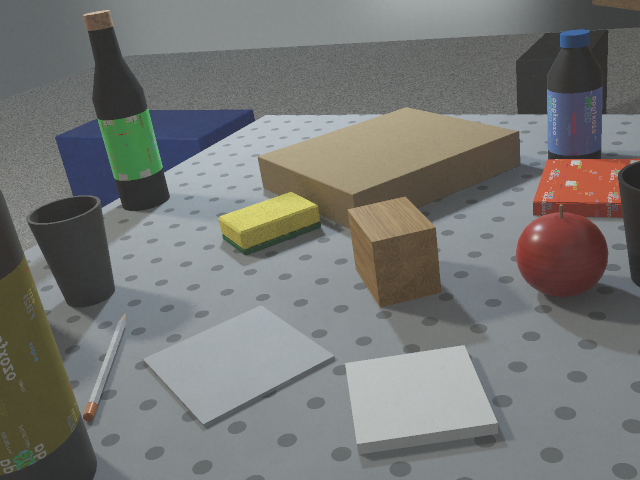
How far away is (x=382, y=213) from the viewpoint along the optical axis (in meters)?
0.610

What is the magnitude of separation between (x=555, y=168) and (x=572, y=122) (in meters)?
0.056

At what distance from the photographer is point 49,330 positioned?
16.45 inches

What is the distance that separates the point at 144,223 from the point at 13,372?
0.458 m

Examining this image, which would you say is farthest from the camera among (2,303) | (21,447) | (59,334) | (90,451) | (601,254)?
(59,334)

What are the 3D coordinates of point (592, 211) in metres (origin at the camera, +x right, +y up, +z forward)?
(0.258, 0.027, 0.679)

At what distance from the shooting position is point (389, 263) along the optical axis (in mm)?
573

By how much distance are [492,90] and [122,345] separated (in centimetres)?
327.8

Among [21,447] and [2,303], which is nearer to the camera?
[2,303]

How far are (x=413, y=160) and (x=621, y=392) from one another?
380 millimetres

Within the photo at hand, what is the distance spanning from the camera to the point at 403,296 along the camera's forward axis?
58.7 cm

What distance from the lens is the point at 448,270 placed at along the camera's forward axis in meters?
0.627

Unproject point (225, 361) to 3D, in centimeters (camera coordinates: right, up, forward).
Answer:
(-7.1, -9.2, 54.2)

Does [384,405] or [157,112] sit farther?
[157,112]

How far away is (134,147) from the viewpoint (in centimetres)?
84.5

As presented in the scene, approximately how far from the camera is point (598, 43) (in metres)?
2.462

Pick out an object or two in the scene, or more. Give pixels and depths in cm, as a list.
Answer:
- bottle (124, 120): 83.1 cm
- box (390, 161): 78.0 cm

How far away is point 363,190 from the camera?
714 millimetres
